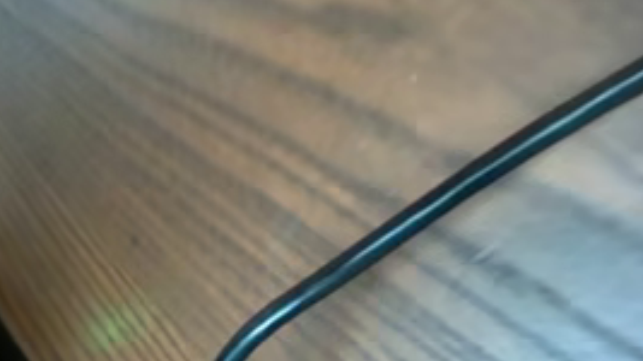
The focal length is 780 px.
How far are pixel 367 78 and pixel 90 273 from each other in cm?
13.6

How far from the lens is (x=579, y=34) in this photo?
13.0cm

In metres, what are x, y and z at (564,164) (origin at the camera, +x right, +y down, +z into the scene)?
(0.041, -0.003, 0.137)

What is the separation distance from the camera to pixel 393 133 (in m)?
0.16

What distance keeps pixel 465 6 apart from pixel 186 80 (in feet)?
0.27

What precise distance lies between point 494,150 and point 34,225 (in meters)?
0.18

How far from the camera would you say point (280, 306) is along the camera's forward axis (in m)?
0.19

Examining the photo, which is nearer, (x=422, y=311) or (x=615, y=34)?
(x=615, y=34)

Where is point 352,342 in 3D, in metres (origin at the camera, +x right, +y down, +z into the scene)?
(0.007, 0.037, 0.179)

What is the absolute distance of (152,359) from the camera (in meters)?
0.24

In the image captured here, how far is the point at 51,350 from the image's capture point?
0.28 metres

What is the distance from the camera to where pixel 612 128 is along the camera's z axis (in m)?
0.13

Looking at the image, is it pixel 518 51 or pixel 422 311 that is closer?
pixel 518 51

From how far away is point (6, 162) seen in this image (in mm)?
279

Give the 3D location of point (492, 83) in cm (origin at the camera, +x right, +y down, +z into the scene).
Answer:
(3.0, -1.8, 14.3)

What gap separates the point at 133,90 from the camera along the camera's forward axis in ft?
0.71

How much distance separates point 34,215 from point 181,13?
0.373ft

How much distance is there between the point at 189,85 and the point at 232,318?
0.205 ft

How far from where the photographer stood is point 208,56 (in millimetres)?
192

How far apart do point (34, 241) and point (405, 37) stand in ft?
0.58
